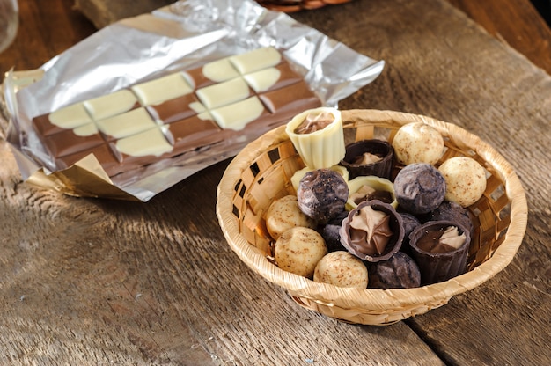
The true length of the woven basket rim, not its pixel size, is 15 centimetres.
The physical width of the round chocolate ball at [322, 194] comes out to 3 centimetres.
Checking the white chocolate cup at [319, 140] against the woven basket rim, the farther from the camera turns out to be the white chocolate cup.
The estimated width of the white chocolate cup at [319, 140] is 3 centimetres.
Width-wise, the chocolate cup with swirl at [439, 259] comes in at 3 centimetres.
